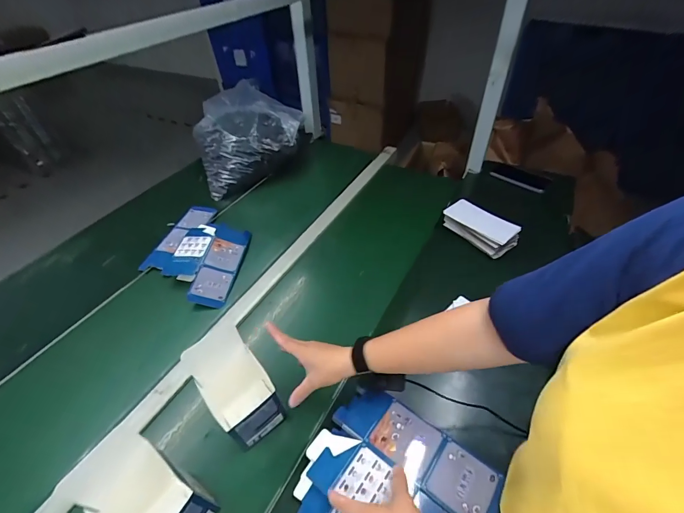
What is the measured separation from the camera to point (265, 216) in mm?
1049

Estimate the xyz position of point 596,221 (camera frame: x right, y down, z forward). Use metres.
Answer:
(0.928, -0.128, 1.244)

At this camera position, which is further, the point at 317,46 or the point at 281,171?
the point at 317,46

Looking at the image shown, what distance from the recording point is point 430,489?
0.44m

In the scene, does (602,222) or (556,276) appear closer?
(556,276)

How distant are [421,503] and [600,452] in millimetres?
305

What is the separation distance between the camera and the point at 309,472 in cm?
46.6

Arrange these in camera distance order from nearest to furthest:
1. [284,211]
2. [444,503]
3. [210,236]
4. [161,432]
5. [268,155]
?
[444,503] < [161,432] < [210,236] < [268,155] < [284,211]

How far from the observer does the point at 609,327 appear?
0.790 feet

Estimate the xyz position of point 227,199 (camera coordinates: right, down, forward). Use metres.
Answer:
(-0.326, -0.163, 0.967)

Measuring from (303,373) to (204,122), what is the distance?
0.83 meters

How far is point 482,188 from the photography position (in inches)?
39.00

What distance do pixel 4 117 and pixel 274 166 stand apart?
82.44 inches

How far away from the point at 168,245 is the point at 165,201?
0.26 meters

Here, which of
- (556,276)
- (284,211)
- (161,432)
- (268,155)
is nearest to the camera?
(556,276)

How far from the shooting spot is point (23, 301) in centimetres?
73.2

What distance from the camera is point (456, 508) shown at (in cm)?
42.6

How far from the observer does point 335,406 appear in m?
0.53

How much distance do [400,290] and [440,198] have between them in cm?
40.1

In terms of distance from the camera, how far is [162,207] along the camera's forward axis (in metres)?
1.03

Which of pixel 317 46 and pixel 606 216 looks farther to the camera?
pixel 317 46

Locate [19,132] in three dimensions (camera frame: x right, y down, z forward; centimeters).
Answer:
(-188.5, -72.6, 199.5)

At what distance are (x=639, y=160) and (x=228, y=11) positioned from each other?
174.9cm
